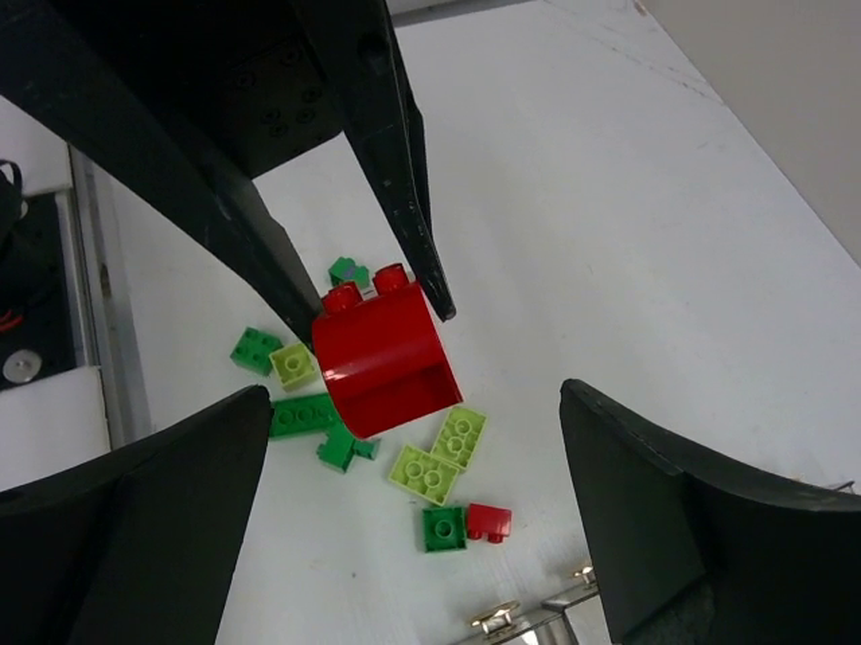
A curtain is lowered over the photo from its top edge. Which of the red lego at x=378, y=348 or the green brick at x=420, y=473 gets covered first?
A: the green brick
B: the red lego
B
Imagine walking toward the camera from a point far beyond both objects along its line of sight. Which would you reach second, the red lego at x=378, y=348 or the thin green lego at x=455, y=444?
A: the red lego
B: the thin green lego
A
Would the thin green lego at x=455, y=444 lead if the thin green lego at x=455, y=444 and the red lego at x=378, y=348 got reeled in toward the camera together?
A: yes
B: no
B
